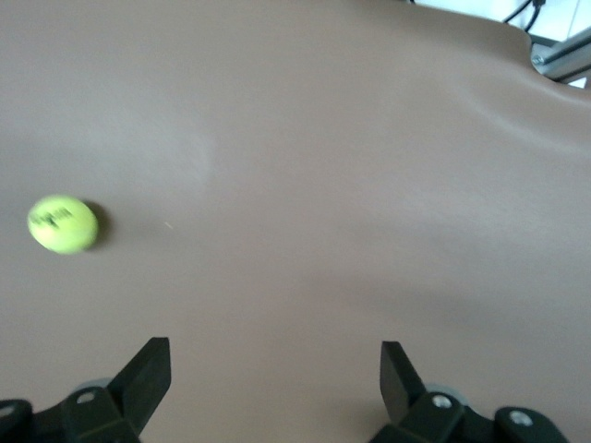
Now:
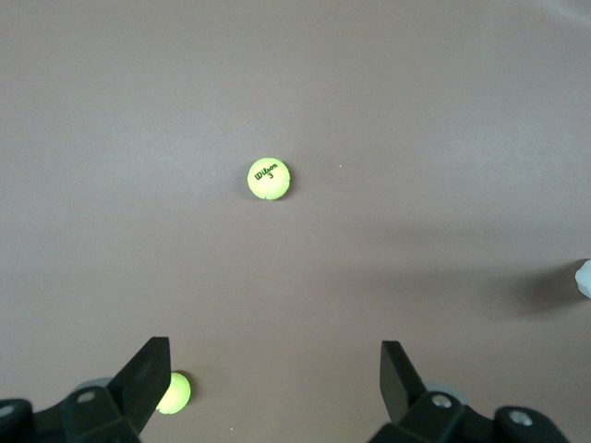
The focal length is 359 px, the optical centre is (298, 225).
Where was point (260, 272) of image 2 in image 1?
[46, 335]
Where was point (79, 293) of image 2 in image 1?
out of view
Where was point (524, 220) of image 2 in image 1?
[383, 338]
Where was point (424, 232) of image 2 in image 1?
[259, 327]
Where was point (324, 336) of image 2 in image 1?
hidden
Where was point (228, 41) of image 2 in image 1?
[52, 35]
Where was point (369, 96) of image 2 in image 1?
[221, 146]
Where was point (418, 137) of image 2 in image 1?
[273, 211]
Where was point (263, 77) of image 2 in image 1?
[90, 93]
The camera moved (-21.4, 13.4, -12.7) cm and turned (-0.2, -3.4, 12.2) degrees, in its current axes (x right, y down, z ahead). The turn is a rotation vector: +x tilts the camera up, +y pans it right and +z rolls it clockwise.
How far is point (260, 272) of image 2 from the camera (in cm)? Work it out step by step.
In image 1: (46, 335)
Lens distortion: small
Corrected for the turn = (46, 335) rotated by (0.2, 3.4, -12.2) degrees = (104, 376)
Parallax in x = 104 - 260 = -156 px
Pixels from centre = 104 - 298 = -194 px
Depth = (focal length * move right - pixels from centre * move ahead) / parallax = (359 * (-21.4) - (-194) * (-12.7)) / (-156) = (-7682.6 - 2463.8) / (-156) = -10146.4 / (-156) = 65.0 cm
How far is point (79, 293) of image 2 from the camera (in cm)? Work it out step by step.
In image 1: out of view, so can't triangulate
Depth by eye: about 65.1 cm
